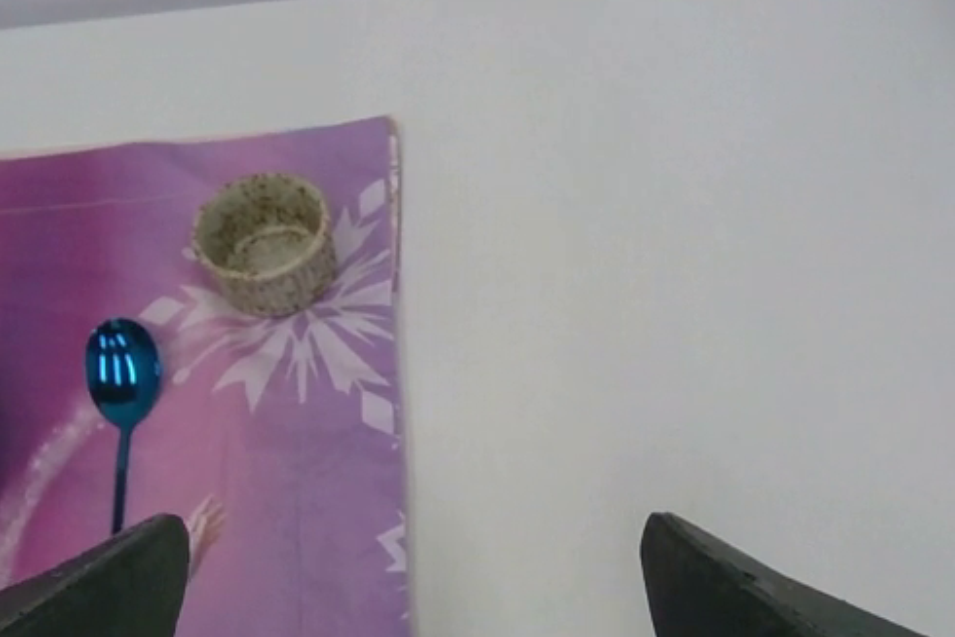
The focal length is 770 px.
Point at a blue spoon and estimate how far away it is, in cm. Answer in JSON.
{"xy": [123, 355], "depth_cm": 37.3}
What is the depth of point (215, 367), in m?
0.39
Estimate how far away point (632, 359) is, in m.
0.38
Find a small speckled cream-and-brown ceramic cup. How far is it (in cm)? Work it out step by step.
Pixel: (262, 238)
Endpoints: (230, 185), (314, 300)
Size in pixels = √((314 - 230)² + (300 - 185)²) = 142 px
Physical size ≈ 7.7 cm
Distance = focal length × physical size / size in pixels = 770 × 7.7 / 142 = 41.8 cm
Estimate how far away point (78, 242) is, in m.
0.44
